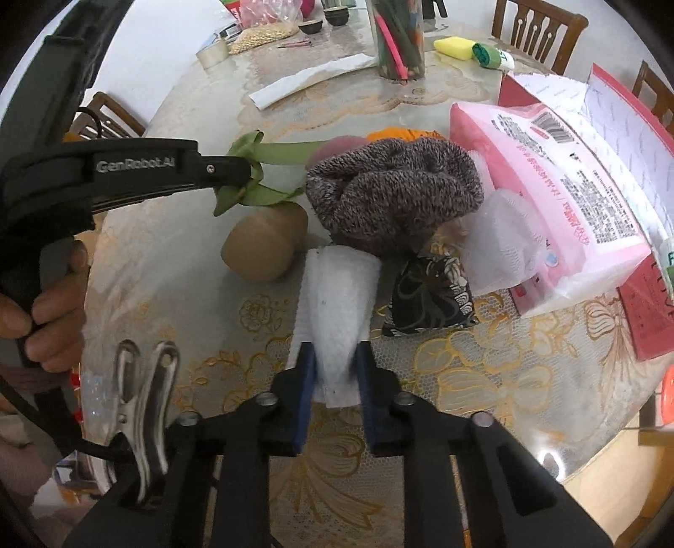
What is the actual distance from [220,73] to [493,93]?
540mm

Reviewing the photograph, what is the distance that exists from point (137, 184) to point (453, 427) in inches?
5.61

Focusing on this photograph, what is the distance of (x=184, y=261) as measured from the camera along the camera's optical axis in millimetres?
189

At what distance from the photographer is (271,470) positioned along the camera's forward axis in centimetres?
12.0

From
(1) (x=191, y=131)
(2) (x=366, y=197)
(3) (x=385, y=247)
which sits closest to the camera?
(2) (x=366, y=197)

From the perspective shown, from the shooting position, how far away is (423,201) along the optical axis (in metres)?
0.091

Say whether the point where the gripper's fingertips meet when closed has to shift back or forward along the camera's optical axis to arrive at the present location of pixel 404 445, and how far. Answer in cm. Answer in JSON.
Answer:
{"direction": "back", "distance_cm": 6.4}

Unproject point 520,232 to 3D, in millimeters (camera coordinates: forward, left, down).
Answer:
(85, -75, -21)

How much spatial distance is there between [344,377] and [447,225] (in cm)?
11.2

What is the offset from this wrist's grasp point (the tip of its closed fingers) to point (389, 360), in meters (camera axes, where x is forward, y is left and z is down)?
(0.003, -0.026, 0.005)

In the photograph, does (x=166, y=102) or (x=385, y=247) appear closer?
(x=385, y=247)

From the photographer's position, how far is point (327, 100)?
0.236 meters

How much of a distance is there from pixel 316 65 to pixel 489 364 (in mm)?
429

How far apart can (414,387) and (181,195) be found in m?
0.270

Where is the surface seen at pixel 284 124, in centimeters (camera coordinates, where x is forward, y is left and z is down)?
(23.2, 5.5, -16.7)

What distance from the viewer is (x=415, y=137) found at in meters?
0.151

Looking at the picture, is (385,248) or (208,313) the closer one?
(385,248)

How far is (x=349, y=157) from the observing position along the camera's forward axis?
0.107 metres

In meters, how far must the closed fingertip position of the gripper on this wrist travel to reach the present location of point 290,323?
0.039

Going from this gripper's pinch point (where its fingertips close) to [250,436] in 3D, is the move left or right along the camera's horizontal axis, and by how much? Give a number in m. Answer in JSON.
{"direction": "left", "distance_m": 0.025}

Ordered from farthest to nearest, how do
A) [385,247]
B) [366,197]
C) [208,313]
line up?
[208,313] → [385,247] → [366,197]

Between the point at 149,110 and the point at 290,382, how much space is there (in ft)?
4.561

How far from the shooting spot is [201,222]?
0.658ft

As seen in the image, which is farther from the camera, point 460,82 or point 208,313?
point 460,82

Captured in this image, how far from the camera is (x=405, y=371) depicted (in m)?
0.128

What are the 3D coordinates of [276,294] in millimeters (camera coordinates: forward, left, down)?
(160, 38, 7)

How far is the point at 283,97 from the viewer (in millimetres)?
258
